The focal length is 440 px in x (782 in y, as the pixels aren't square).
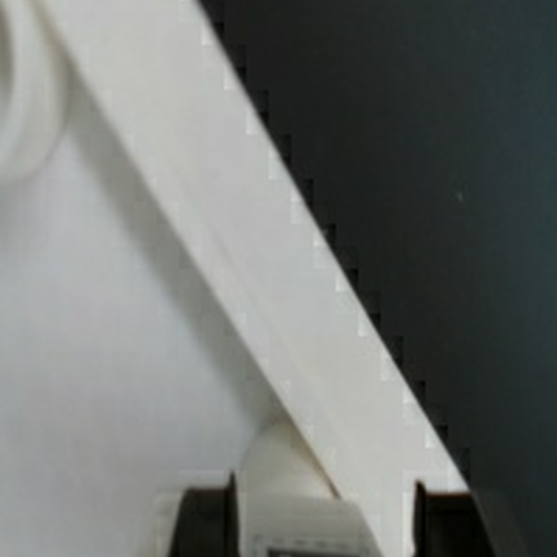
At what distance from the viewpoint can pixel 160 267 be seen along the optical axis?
14.6 centimetres

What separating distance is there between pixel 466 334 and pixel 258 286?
8.6cm

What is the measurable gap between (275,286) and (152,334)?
1.89 inches

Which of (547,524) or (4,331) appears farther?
(547,524)

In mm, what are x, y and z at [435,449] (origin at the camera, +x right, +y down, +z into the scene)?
(48, 30, 135)

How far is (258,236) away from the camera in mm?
122

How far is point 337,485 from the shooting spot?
0.132 metres

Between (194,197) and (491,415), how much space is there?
0.402 ft

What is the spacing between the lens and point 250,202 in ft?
0.397

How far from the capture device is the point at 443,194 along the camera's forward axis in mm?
158

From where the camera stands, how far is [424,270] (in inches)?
6.28

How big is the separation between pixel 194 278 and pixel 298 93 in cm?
4.9

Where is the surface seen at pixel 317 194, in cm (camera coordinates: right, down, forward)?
(1.4, -1.6, 15.3)

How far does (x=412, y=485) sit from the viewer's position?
5.31 inches

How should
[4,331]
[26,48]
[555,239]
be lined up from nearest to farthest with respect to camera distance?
[26,48]
[4,331]
[555,239]

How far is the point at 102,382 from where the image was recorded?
0.148 m

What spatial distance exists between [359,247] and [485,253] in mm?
48

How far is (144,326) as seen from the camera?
0.483 ft

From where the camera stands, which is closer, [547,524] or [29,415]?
[29,415]

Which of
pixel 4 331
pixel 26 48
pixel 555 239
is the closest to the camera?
pixel 26 48

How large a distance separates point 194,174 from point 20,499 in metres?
0.089

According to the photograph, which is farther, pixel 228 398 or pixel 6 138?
pixel 228 398

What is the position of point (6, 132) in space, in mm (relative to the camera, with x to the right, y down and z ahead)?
(-68, -21, 114)
